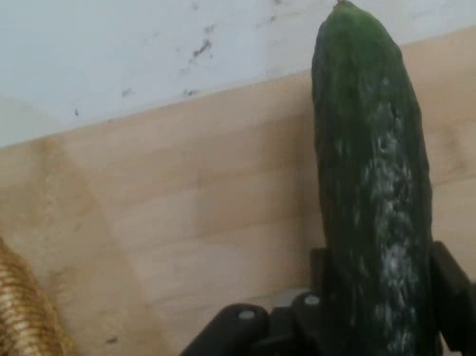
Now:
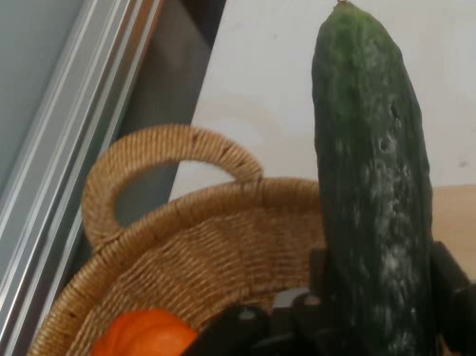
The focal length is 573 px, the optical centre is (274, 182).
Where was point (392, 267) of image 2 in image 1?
moved
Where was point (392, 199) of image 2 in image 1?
moved
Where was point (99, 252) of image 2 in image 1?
out of view
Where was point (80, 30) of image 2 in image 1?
out of view
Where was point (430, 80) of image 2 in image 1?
[87, 0]
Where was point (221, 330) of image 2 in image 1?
on the gripper
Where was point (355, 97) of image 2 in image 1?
moved
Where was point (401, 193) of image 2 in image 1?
moved
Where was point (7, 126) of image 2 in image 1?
out of view
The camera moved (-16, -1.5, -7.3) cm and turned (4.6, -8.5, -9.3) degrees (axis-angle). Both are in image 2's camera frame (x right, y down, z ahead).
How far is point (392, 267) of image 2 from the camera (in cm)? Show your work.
Match in image 1: it moved, so can't triangulate
Depth: about 15.9 cm
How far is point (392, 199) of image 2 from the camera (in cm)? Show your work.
Match in image 1: it moved, so can't triangulate
Depth: about 16.2 cm
